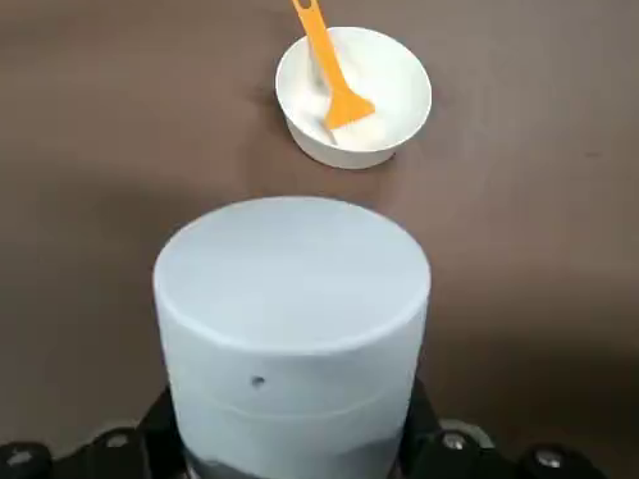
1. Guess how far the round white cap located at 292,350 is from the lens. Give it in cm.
Roughly 8.3 cm from the viewpoint.
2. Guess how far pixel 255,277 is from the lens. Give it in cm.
Roughly 9.7 cm from the viewpoint.
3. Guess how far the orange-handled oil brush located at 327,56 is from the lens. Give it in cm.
Roughly 38.5 cm from the viewpoint.
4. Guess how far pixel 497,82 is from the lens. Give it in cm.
Roughly 44.7 cm from the viewpoint.
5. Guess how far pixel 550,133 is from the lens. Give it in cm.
Roughly 43.0 cm from the viewpoint.
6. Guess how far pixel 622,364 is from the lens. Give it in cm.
Roughly 35.3 cm from the viewpoint.
